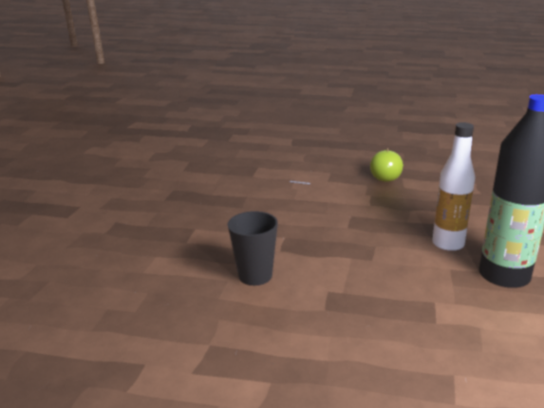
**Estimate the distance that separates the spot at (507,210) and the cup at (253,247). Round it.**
16 inches

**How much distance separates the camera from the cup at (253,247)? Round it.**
35 inches

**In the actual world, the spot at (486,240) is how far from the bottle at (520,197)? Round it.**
4 inches

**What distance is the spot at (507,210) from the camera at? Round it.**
34 inches

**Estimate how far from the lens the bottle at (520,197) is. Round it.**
33 inches

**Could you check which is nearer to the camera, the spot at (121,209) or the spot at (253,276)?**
the spot at (253,276)

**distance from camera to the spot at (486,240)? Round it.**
36 inches

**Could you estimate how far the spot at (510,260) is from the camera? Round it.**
35 inches

